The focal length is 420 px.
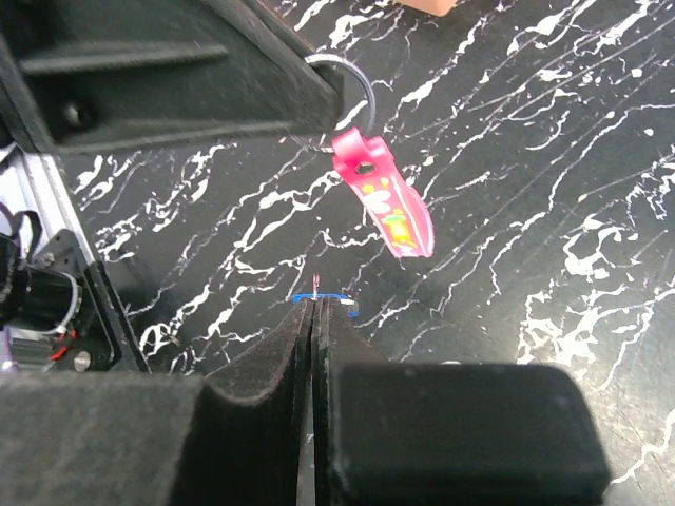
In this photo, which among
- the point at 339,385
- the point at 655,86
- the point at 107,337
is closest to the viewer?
the point at 339,385

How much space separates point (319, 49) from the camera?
1.375ft

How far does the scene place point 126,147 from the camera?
116 mm

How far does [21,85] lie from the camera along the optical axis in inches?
3.91

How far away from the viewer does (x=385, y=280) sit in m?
0.314

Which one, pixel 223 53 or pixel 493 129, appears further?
pixel 493 129

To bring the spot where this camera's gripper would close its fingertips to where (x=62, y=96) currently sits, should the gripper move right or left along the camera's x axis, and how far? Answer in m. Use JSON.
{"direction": "left", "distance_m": 0.065}

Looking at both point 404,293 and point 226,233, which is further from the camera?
point 226,233

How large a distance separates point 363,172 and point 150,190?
0.381m

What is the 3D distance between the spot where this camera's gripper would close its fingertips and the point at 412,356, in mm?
160

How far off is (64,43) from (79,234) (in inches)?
17.20

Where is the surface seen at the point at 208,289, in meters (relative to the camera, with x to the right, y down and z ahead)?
(-0.118, 0.030, 0.378)

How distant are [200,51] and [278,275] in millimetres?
256

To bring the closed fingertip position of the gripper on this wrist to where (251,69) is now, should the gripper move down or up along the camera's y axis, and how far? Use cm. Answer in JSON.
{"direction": "up", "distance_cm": 6.7}

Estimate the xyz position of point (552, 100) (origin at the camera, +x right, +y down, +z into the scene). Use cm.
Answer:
(16.0, -11.7, 30.7)

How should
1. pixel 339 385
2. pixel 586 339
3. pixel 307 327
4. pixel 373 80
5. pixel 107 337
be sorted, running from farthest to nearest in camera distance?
pixel 107 337, pixel 373 80, pixel 586 339, pixel 307 327, pixel 339 385

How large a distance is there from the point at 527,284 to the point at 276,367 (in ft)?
0.775

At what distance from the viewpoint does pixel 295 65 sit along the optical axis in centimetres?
11.1

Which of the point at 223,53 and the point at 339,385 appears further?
the point at 223,53

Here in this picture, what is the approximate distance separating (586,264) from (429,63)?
21.4 cm

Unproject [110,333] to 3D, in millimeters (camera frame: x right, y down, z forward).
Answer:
(-225, 76, 406)

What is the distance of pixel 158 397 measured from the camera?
0.032 metres

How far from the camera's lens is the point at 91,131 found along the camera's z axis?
4.60 inches

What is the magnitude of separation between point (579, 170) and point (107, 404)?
0.320 m

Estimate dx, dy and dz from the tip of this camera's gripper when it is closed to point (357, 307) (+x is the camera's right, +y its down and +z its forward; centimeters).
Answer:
(2.2, 2.1, 16.6)

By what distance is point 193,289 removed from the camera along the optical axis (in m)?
0.385

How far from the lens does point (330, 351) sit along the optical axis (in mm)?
92
